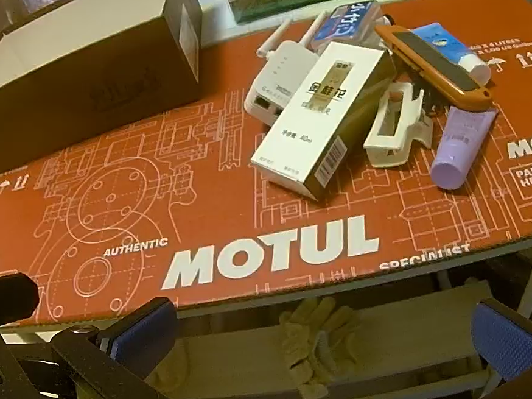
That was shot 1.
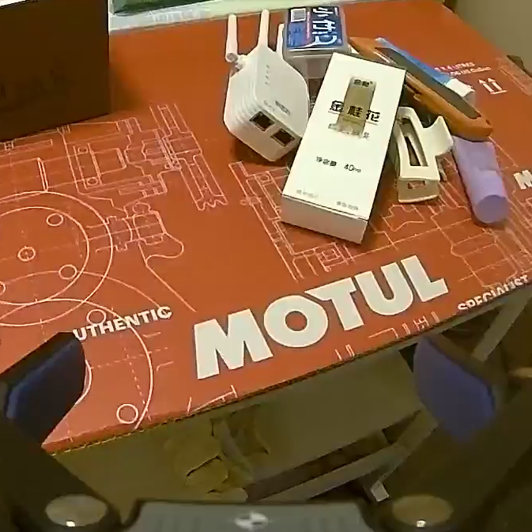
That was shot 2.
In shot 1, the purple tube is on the right.
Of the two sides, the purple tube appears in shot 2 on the right.
